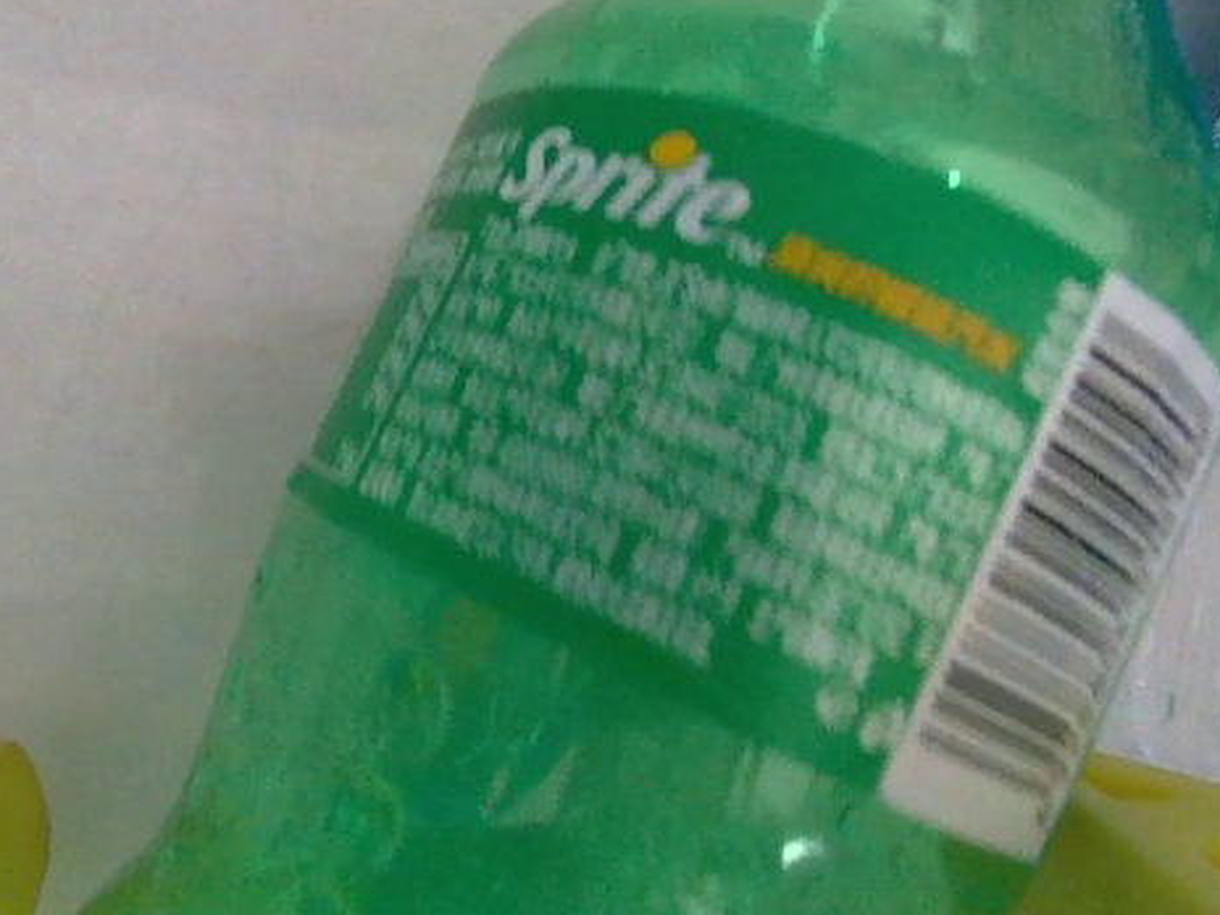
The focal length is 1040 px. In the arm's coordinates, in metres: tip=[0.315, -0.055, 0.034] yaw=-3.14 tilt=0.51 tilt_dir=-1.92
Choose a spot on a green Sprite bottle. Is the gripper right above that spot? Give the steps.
Green Sprite bottle: pixel (740, 569)
Spot straight below the gripper: (494, 793)
Offset right in the image ~ 0.008 m
Offset up in the image ~ 0.025 m
Image right, in the arm's axes = (cos(yaw), sin(yaw)) = (cos(-3.14), sin(-3.14)) = (-1.000, -0.002)
Image up, in the arm's axes = (-sin(yaw), cos(yaw)) = (0.002, -1.000)
Move = offset right * image right + offset up * image up = 0.008 * (-1.000, -0.002) + 0.025 * (0.002, -1.000) = (-0.008, -0.025) m
Goal = tip + move = (0.315, -0.055) + (-0.008, -0.025) = (0.307, -0.080) m
Distance to move = sqrt((-0.008)**2 + (-0.025)**2) = 0.026 m
Lined up (within 0.02 m)? 0.026 >= 0.02, so no
